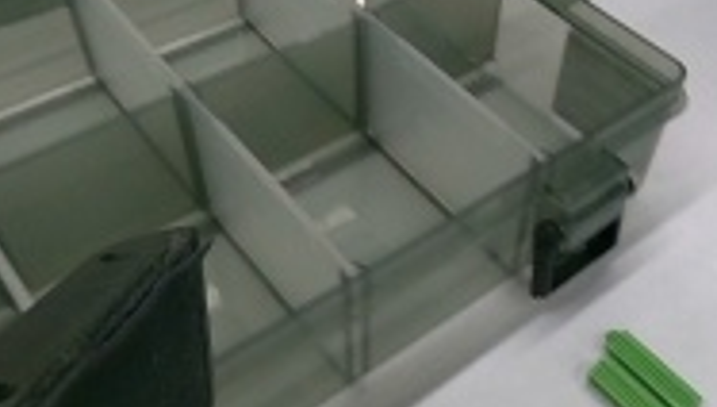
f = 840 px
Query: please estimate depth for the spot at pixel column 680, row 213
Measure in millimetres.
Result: 214 millimetres
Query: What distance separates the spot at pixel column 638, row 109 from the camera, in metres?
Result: 0.181 metres
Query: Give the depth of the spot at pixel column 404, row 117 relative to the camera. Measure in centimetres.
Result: 20.9 centimetres
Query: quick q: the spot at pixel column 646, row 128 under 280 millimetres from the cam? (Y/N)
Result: Y
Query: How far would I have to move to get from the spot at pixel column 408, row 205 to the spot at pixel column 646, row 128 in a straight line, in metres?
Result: 0.064 metres
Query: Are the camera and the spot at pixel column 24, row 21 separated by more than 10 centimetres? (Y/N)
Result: Y
